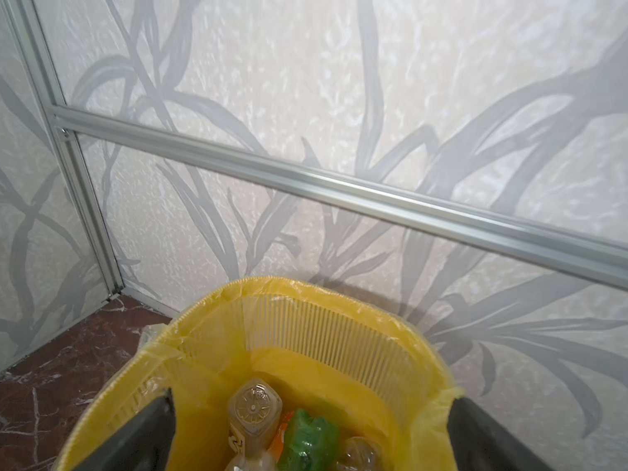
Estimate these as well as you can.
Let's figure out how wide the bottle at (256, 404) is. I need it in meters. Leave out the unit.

0.061

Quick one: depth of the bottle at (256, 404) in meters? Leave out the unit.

0.341

